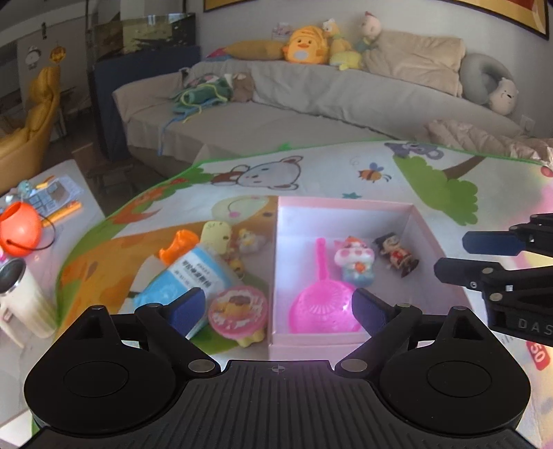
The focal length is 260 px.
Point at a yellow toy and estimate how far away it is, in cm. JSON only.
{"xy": [216, 235], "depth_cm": 33.0}
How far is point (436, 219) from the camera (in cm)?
42.7
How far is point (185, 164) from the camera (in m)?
1.138
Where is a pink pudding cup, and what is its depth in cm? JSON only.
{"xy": [238, 311], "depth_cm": 22.2}
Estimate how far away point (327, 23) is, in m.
1.089
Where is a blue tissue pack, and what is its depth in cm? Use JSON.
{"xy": [187, 273], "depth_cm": 25.3}
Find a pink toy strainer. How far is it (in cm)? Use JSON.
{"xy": [323, 304], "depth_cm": 23.2}
